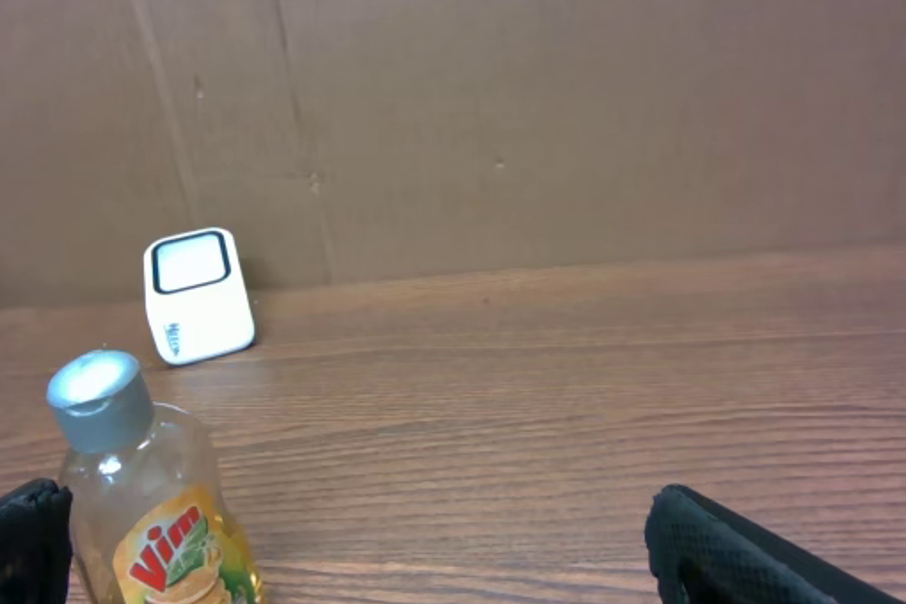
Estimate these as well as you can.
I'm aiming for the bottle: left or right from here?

Left

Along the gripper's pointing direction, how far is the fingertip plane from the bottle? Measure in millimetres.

About 83 millimeters

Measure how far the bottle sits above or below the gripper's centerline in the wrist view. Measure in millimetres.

Down: 104 millimeters

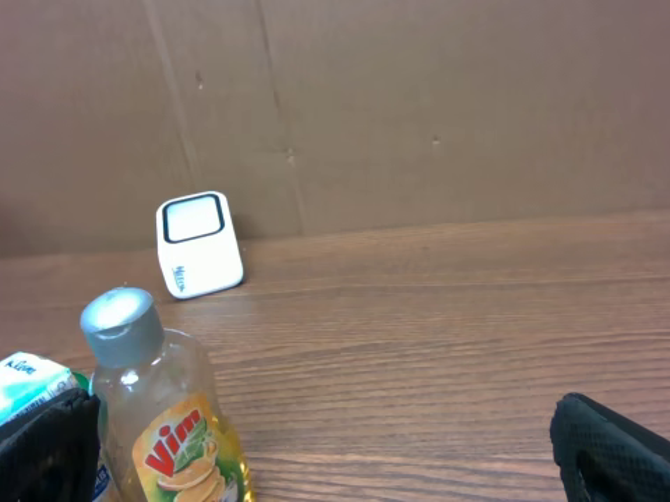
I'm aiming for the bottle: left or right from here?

Left

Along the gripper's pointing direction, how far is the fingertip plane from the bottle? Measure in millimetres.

About 83 millimeters

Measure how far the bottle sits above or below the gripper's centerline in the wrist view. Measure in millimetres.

Down: 103 millimeters

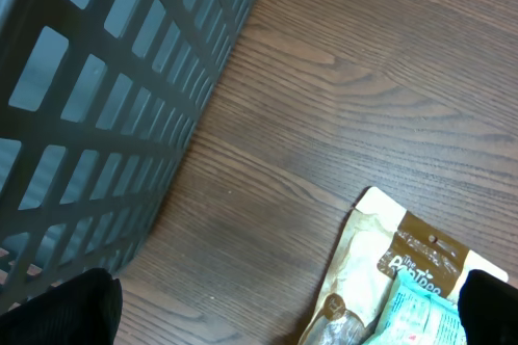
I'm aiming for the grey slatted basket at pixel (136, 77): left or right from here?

Left

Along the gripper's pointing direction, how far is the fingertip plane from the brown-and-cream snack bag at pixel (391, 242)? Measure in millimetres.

About 178 millimeters

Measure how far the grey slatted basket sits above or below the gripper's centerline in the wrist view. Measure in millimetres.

Up: 40 millimeters

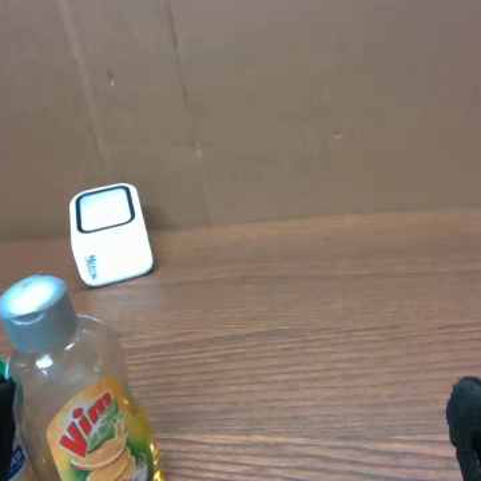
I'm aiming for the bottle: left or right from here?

Left

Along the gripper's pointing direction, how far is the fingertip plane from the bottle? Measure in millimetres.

About 82 millimeters

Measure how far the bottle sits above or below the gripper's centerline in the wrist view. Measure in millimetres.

Down: 110 millimeters

